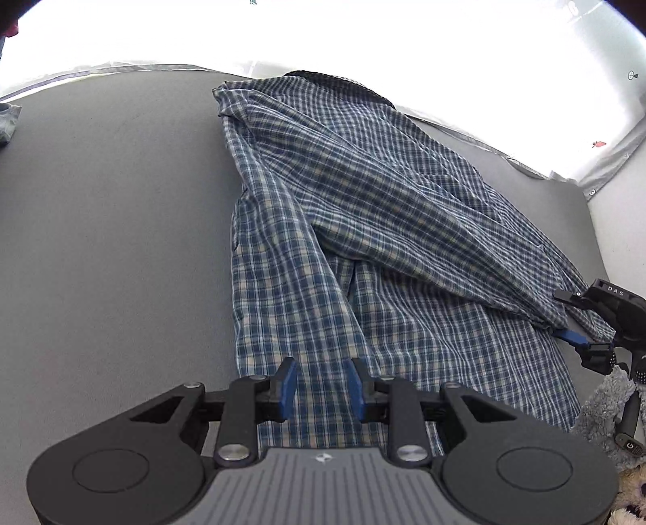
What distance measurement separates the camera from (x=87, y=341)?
153mm

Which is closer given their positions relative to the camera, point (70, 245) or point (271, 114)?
point (70, 245)

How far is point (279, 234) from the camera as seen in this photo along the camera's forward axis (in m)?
0.190

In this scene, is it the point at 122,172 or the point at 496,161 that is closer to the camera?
the point at 122,172

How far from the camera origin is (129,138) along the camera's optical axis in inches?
9.36

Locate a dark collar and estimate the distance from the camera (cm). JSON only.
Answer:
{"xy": [323, 76], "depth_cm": 34.1}

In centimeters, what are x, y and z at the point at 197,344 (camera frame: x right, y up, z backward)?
(-8.1, -3.2, -18.2)

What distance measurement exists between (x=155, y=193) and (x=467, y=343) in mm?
305

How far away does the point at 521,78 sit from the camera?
1.042 feet

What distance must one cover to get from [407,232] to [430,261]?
0.106ft

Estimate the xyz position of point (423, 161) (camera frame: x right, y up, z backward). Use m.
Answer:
(0.131, 0.173, -0.349)

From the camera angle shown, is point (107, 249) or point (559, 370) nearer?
point (107, 249)

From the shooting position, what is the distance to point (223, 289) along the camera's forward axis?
205 mm

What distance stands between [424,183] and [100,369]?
1.175 ft

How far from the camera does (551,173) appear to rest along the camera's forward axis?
23.37 inches

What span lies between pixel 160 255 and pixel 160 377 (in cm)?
9.1

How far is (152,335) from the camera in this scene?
173 mm

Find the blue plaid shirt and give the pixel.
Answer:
(363, 226)

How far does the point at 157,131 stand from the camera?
25.3 centimetres
